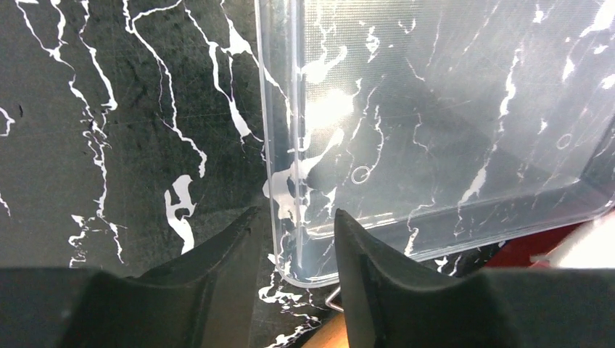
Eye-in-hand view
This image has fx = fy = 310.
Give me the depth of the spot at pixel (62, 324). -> Approximately 30 millimetres.
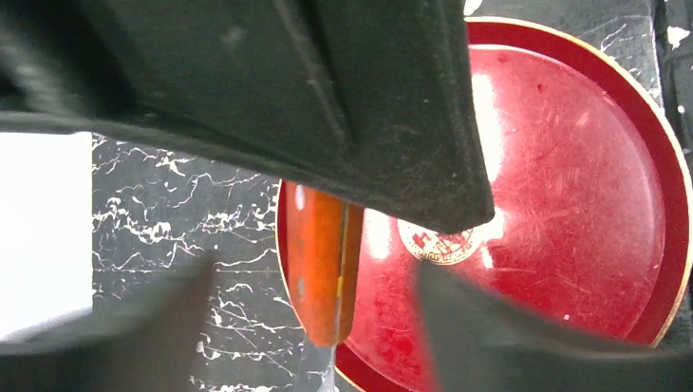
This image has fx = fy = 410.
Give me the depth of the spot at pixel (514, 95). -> Approximately 311 millimetres.
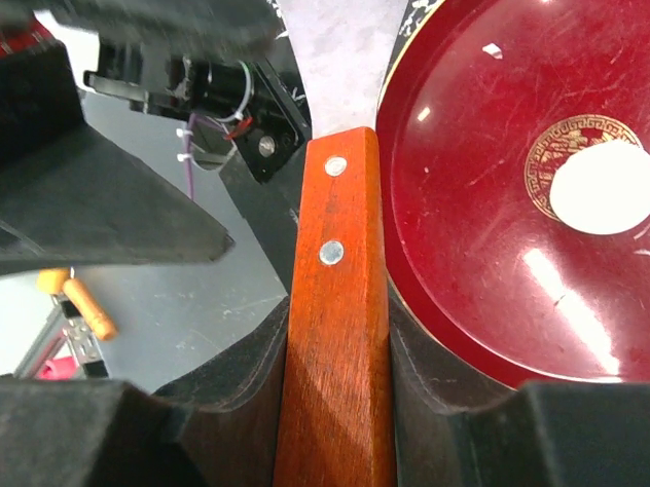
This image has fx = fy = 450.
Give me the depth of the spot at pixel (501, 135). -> Approximately 310 millimetres.
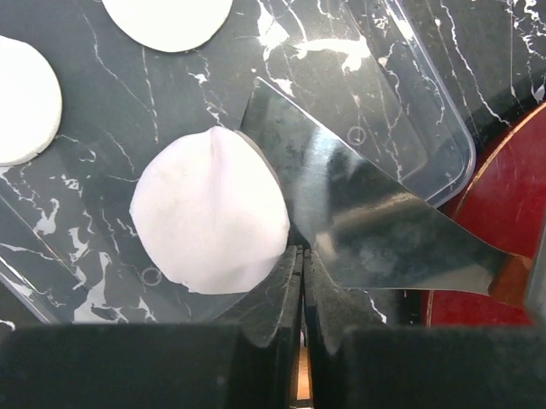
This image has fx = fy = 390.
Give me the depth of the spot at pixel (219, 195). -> Approximately 129 millimetres.
